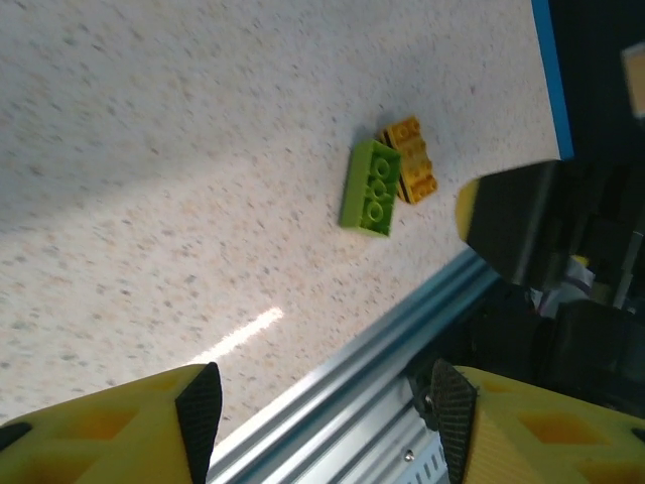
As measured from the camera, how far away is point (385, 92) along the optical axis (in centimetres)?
31.1

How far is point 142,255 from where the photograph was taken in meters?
0.206

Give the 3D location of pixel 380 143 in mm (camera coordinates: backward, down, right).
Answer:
(-275, -68, 41)

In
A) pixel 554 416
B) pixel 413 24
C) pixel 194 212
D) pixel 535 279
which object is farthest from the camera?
pixel 413 24

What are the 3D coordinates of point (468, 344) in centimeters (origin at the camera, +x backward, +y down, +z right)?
(-36.0, 9.5, 13.4)

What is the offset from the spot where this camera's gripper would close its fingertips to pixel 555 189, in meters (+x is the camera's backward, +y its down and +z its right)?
(-0.082, -0.058, 0.104)

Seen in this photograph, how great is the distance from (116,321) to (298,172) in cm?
14.0

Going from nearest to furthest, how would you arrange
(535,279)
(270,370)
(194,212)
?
(535,279), (194,212), (270,370)

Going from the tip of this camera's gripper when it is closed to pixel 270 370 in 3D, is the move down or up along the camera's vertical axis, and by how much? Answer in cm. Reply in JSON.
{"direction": "down", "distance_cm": 4.9}

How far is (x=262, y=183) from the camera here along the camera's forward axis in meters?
0.247

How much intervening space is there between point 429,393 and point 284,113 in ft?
0.817

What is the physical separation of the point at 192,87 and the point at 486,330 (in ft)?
1.011

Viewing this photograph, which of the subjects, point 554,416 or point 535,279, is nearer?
point 554,416

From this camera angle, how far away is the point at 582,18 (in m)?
0.475

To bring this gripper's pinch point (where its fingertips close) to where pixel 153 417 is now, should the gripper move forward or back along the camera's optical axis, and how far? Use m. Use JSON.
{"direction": "back", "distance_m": 0.029}

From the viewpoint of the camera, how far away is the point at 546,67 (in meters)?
0.486

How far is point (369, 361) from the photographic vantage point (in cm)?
30.6

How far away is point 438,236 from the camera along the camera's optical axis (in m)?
0.352

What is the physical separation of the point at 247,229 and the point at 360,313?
0.366 ft

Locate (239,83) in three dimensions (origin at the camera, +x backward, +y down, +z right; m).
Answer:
(-0.237, -0.096, -0.050)

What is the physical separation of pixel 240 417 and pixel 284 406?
0.032 metres

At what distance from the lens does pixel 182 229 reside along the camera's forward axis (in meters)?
0.218

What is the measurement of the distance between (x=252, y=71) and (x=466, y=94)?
22.8cm

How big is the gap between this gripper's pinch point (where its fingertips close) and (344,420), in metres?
0.220

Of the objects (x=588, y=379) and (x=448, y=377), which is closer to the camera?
(x=448, y=377)

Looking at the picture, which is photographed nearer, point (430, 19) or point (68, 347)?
point (68, 347)

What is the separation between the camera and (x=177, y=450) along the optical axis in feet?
0.226
